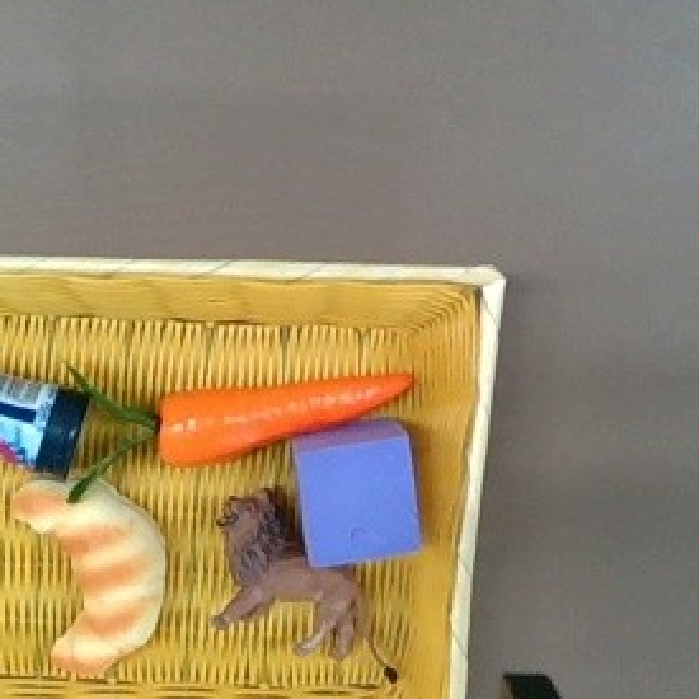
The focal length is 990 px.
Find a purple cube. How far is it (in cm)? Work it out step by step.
Position in the image: (357, 491)
Endpoints: (350, 426), (367, 563)
Span in the image = √((367 − 350)² + (563 − 426)²) = 138 px
Physical span ≈ 7.1 cm
Depth = focal length × physical span ÷ span in the image = 990 × 7.1 ÷ 138 = 50.9 cm
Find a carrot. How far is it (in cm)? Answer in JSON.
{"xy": [280, 413], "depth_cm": 53.1}
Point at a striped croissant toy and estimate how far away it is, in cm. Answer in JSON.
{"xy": [102, 575], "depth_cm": 53.2}
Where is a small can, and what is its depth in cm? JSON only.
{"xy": [1, 410], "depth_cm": 51.0}
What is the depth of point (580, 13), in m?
0.53
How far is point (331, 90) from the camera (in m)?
0.54
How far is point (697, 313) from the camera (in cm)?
55.8
